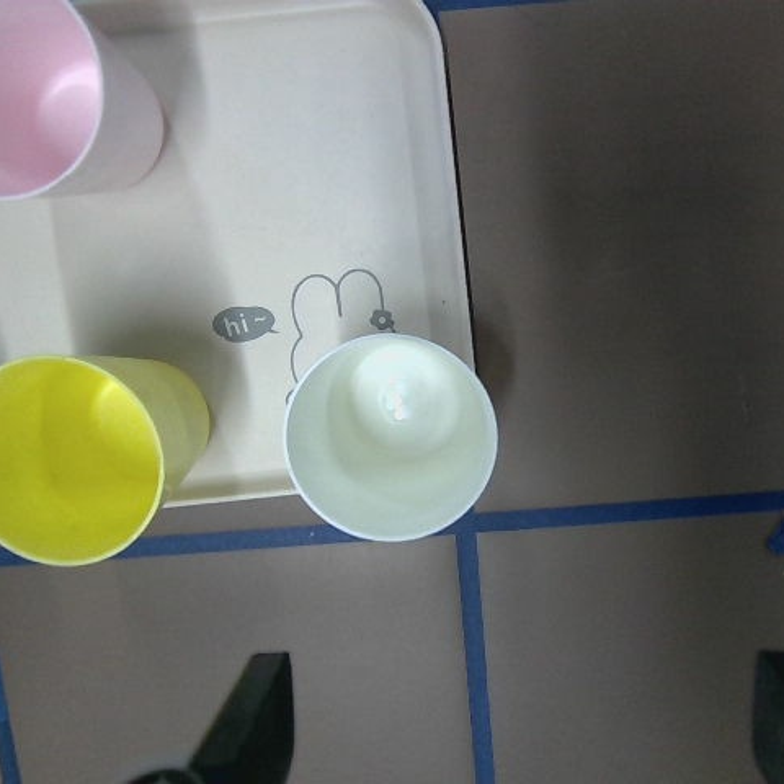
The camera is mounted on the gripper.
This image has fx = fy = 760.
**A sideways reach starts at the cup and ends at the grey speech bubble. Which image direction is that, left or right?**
right

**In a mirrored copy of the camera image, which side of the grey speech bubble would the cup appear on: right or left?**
right

